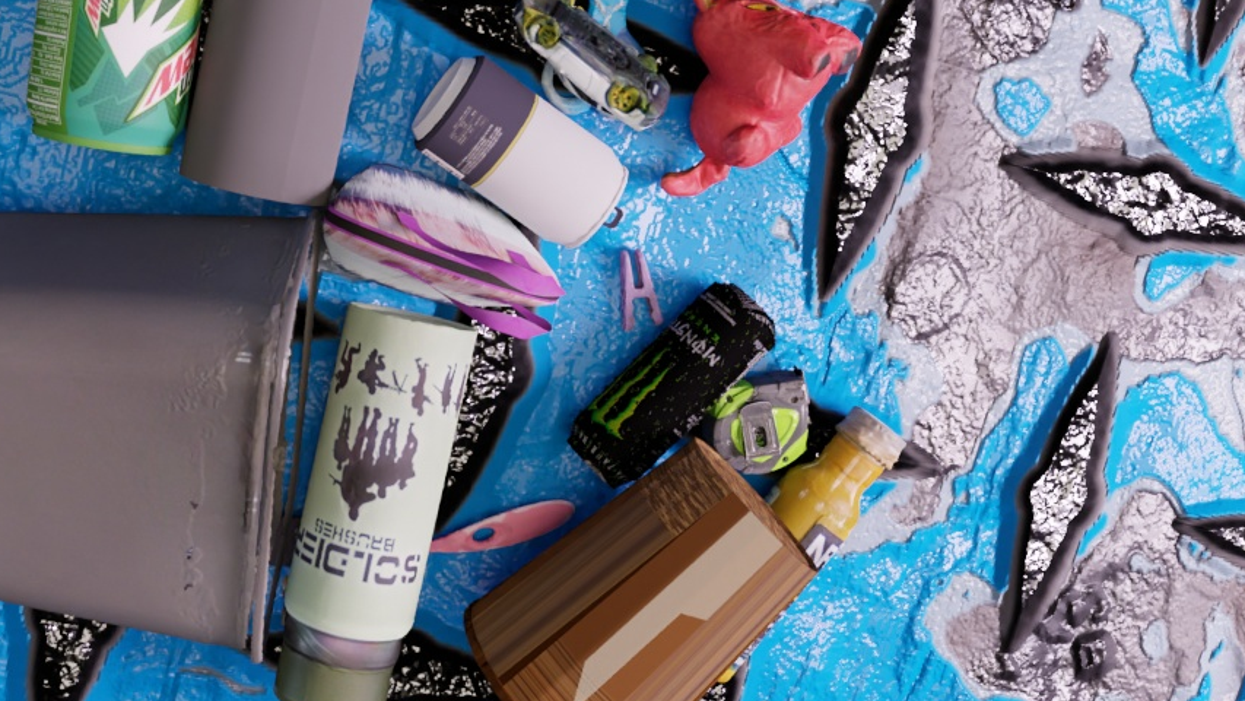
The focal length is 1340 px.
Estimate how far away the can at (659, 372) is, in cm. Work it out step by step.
Opposite edges: (589, 465), (754, 301)
Actual size: about 13.9 cm
Size in the image = sqrt((754 - 589)^2 + (465 - 301)^2) = 233 px
Distance from the camera = focal length * actual size / size in the image = 1340 * 13.9 / 233 = 79.9 cm
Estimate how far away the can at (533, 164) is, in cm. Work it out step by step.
Opposite edges: (434, 86), (616, 218)
Actual size: about 12.7 cm
Size in the image = sqrt((616 - 434)^2 + (218 - 86)^2) = 225 px
Distance from the camera = focal length * actual size / size in the image = 1340 * 12.7 / 225 = 75.6 cm
